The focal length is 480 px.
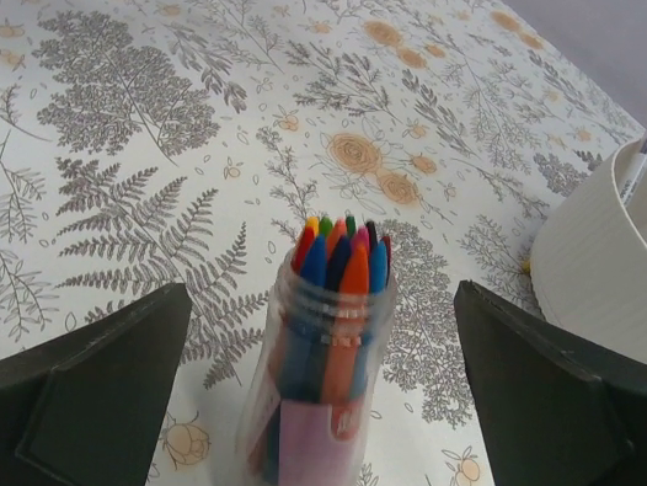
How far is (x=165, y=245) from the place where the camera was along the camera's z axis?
0.850 feet

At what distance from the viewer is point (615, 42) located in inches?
21.06

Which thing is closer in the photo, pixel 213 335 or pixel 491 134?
pixel 213 335

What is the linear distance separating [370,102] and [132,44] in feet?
0.606

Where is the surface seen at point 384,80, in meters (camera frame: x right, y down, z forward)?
(0.053, -0.140, 0.414)

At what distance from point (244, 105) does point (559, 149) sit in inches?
11.31

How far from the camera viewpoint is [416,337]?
0.896ft

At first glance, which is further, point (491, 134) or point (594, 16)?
point (594, 16)

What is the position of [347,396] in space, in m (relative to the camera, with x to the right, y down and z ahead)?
(0.007, 0.046, 0.145)

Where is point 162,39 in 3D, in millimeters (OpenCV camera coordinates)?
(-120, -152, 357)

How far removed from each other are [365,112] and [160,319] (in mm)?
293

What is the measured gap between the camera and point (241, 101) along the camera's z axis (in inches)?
13.53

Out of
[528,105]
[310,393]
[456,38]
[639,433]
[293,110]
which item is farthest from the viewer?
[456,38]

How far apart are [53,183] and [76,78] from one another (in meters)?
0.091

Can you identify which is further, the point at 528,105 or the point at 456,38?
the point at 456,38

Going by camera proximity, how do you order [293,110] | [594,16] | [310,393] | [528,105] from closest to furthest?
[310,393] → [293,110] → [528,105] → [594,16]

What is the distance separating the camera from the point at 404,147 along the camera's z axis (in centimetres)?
36.9

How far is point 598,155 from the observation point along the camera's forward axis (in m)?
0.449

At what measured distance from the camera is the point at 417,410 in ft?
0.815

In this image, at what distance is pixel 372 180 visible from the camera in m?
0.337

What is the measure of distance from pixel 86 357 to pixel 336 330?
68mm

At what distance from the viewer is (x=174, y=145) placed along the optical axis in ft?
0.987
